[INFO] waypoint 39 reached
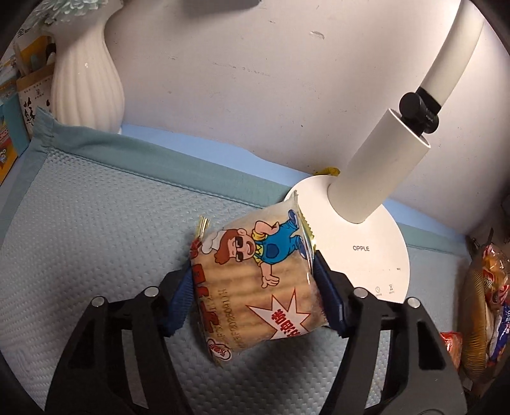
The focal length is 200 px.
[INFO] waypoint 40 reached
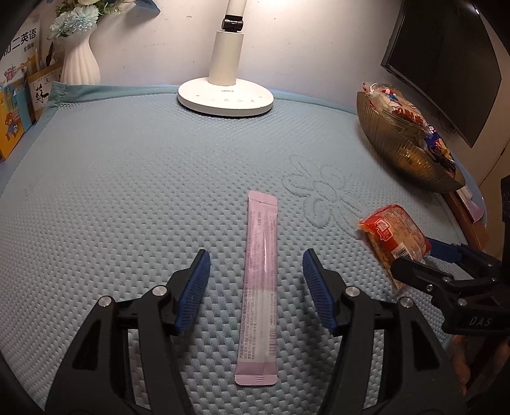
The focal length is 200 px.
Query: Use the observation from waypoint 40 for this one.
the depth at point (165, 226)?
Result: 131 mm
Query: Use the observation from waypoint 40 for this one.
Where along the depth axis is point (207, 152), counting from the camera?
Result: 192 mm
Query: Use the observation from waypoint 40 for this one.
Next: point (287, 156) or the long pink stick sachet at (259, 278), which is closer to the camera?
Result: the long pink stick sachet at (259, 278)
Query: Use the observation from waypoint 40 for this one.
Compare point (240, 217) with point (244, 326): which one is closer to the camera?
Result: point (244, 326)
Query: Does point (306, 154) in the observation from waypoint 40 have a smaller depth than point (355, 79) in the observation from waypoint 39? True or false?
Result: false
